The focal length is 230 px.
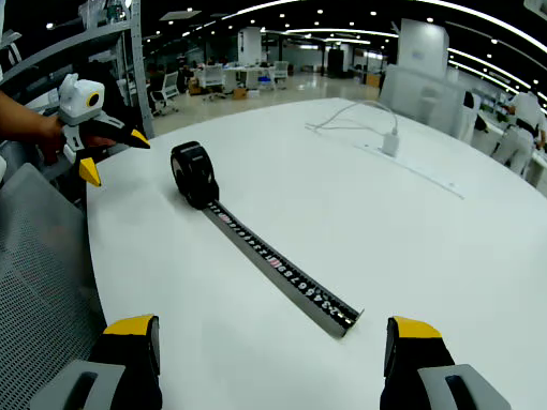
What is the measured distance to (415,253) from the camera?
9.05 inches

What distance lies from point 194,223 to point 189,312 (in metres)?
0.124

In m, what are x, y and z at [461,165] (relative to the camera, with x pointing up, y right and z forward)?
(0.101, 0.471, 0.419)

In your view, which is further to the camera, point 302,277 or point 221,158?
point 221,158

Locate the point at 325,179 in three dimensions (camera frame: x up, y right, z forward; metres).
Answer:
(0.041, 0.082, 0.351)

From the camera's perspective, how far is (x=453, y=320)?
155mm

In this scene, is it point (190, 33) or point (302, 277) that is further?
point (190, 33)

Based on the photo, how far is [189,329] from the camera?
0.168 meters

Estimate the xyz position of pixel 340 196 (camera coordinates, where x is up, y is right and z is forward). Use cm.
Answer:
(1.2, 9.6, 31.6)

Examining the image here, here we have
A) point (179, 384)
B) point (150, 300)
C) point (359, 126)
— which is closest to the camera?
point (179, 384)

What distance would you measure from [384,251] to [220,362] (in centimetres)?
20.5

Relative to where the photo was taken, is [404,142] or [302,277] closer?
[302,277]

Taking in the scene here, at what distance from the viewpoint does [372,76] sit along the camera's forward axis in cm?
449.0

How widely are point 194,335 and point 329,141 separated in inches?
17.29

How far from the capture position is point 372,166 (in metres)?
0.388

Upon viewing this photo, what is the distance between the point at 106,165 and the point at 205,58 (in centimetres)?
572.4

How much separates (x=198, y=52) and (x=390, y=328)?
6.334 metres

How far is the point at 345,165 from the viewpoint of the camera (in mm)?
388

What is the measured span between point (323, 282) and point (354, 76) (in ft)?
20.022

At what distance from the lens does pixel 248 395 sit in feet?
0.412

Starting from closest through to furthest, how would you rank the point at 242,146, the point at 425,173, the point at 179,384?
the point at 179,384
the point at 425,173
the point at 242,146

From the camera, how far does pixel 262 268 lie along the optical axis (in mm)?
222

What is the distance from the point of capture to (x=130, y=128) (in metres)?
0.326
